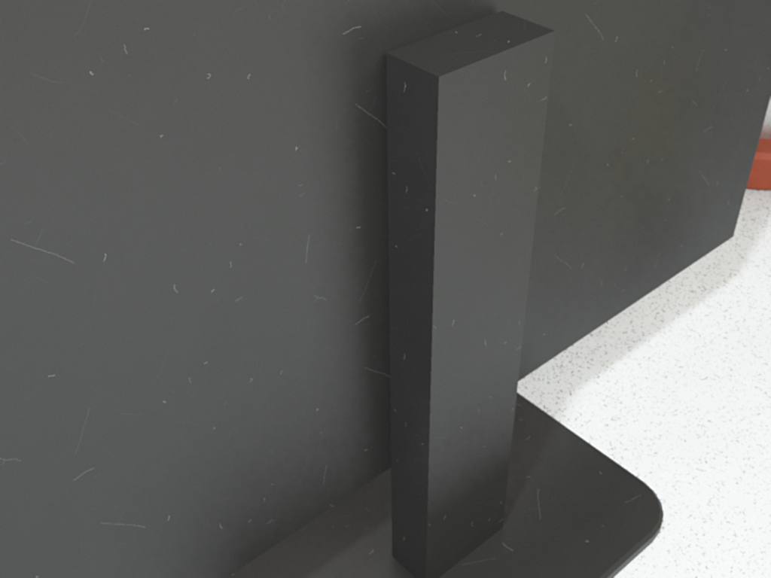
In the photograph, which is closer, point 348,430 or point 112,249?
point 112,249

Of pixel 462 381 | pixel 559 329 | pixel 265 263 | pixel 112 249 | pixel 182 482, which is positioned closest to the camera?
pixel 112 249

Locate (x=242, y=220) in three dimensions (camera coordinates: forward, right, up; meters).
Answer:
(0.295, -0.046, 0.022)

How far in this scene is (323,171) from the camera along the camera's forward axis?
1.013ft

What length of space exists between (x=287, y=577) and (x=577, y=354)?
0.248 meters

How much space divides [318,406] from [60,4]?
193 millimetres

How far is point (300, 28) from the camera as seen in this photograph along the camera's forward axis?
275 mm

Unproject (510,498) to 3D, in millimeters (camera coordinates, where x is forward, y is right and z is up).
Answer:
(494, 68, -113)

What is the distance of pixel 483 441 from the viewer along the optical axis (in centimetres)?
41.9

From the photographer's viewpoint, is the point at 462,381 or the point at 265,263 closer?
the point at 265,263

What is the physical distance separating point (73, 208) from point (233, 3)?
0.072 m

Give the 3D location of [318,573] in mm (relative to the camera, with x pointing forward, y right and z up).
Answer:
(458, -33, -143)

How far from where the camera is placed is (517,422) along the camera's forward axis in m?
0.539

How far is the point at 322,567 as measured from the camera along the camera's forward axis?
46.1 centimetres

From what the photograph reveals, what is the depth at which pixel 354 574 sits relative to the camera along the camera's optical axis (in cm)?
45.7

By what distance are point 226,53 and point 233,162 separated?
35mm

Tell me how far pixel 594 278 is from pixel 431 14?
8.27 inches

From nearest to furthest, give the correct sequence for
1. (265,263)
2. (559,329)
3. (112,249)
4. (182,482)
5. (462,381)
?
1. (112,249)
2. (265,263)
3. (182,482)
4. (462,381)
5. (559,329)

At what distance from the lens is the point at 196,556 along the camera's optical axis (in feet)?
1.183

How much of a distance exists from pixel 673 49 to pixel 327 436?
0.237 m

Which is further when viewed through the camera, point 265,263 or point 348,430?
point 348,430

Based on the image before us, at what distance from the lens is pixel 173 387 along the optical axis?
30.9 cm

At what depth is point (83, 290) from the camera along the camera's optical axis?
10.49 inches
